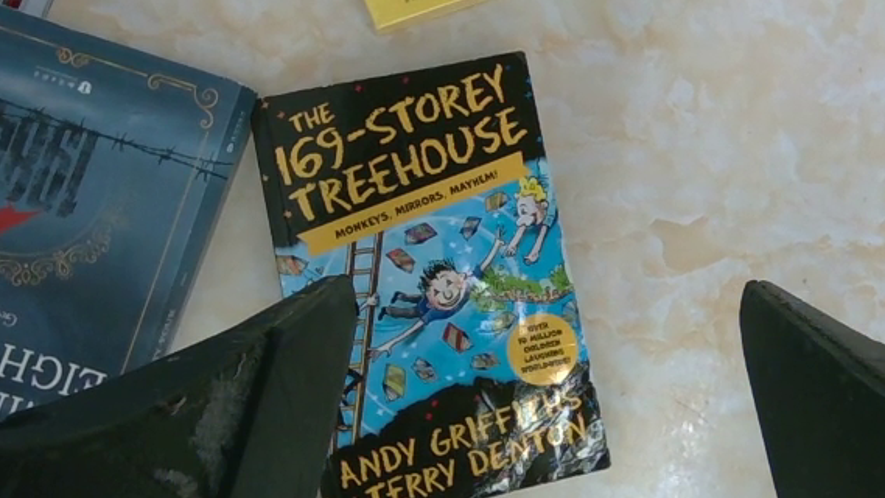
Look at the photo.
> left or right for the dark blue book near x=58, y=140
Left
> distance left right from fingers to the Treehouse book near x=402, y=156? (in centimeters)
6.5 centimeters to the left
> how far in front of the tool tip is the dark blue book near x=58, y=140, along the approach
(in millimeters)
123 millimeters
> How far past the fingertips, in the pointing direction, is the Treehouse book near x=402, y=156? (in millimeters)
136 millimeters
